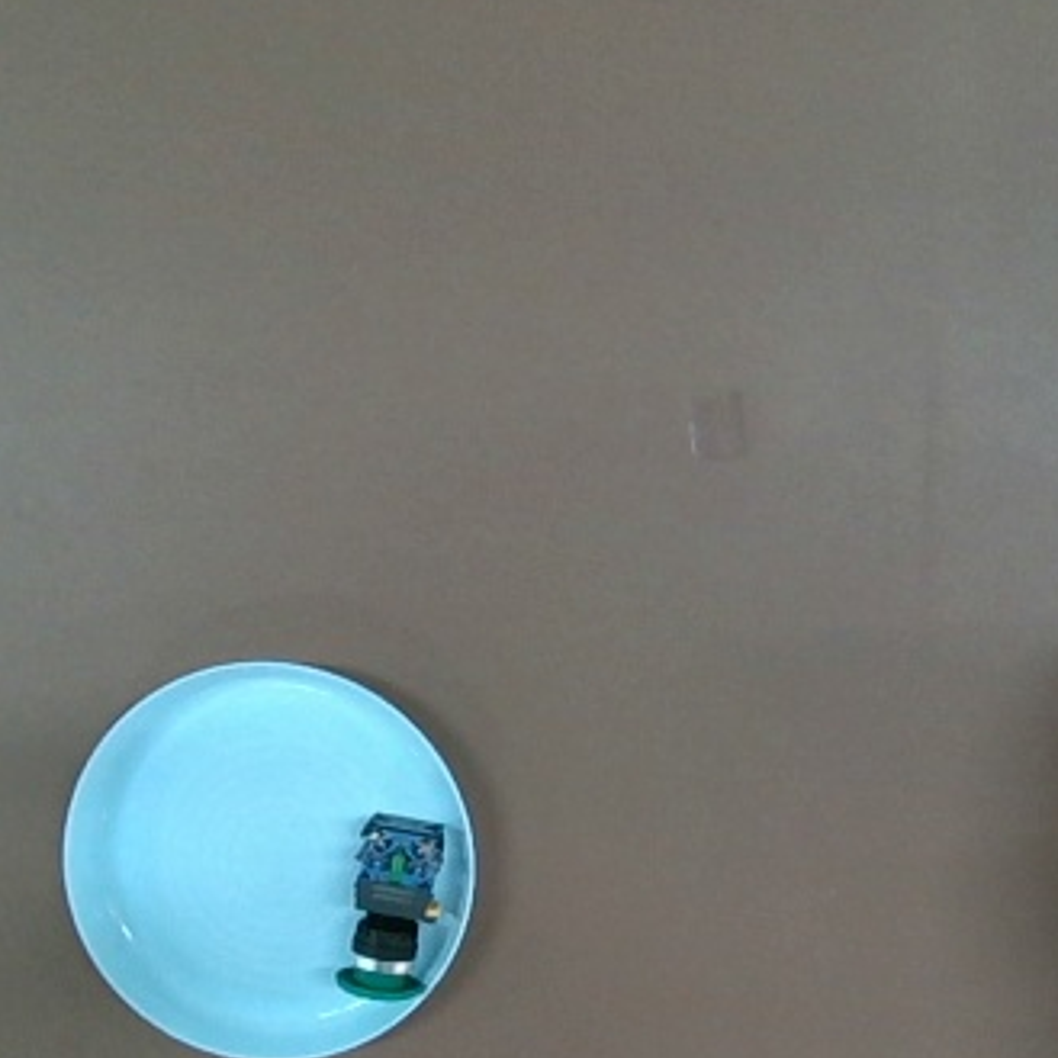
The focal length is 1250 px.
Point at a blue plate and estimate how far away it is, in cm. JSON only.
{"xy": [226, 799], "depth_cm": 57.0}
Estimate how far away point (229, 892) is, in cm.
57.4
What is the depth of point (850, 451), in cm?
55.3
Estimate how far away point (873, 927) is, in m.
0.58
